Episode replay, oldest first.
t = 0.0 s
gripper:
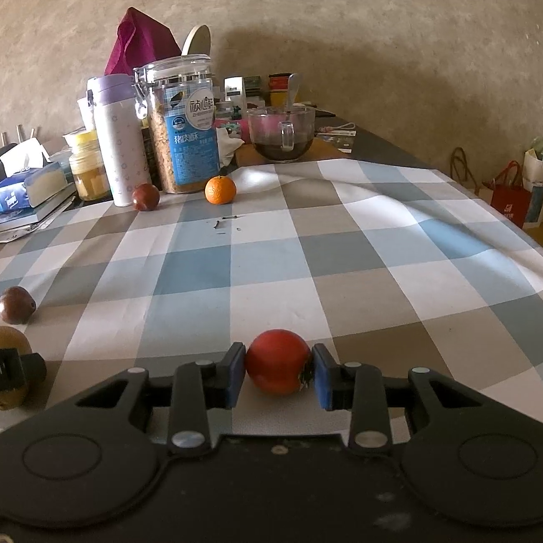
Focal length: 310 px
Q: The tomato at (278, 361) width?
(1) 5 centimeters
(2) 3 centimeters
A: (2)
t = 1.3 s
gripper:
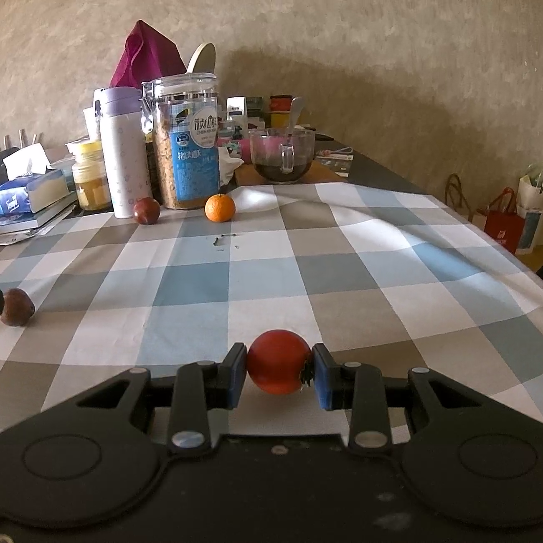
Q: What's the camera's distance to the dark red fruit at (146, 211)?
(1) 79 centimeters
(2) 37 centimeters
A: (2)
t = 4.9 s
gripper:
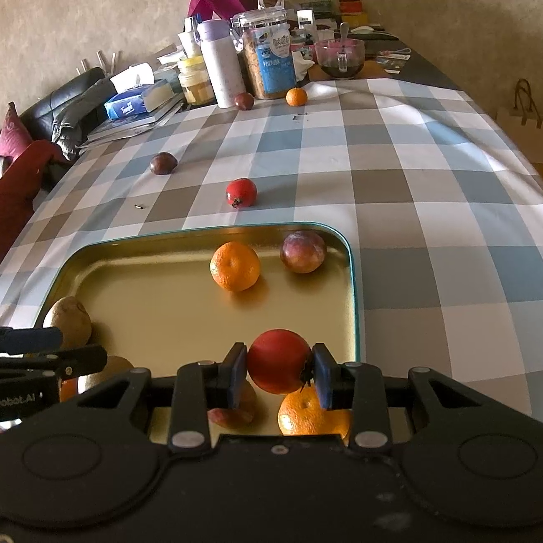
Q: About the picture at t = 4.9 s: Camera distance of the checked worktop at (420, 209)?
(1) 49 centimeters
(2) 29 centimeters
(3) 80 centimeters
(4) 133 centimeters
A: (2)
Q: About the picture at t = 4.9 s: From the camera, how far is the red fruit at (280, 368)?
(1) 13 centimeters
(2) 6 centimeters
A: (1)
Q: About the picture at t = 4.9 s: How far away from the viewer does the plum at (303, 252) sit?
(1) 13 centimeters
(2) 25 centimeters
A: (2)
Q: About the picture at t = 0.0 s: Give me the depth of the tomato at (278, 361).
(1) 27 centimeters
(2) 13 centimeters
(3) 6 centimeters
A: (2)
